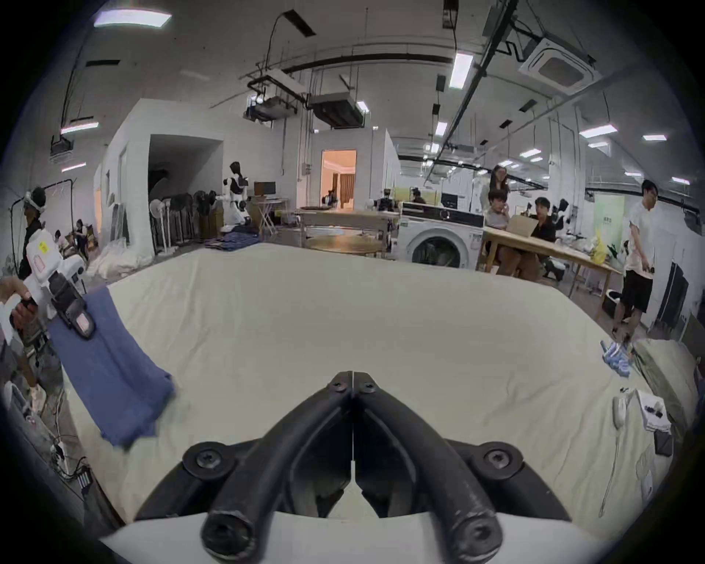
<question>Depth check: which is nearer the camera, the point at [252, 122] or the point at [477, 326]?</question>
<answer>point at [477, 326]</answer>
<question>How far is the point at [192, 206] from me, looking through this camera in centimetres? A rough figure will do. Leave out the unit.</question>
<answer>364</answer>
<question>Could you estimate how far the point at [451, 148] is from the camera in centimetres? A rough figure will do. Leave out the unit.</question>
<answer>651</answer>
<question>Which is closest to the camera between the point at [447, 185] and the point at [274, 122]?</question>
<answer>point at [274, 122]</answer>
<question>what depth is the point at [206, 430] at
I need it in centimetres. A rough figure will do. Leave out the unit.</question>
<answer>18</answer>
<question>Could you tell me how far apart the point at [206, 430] and the point at [192, 206] really are in centimetres? A rough figure will do. Leave out the unit.</question>
<answer>524</answer>
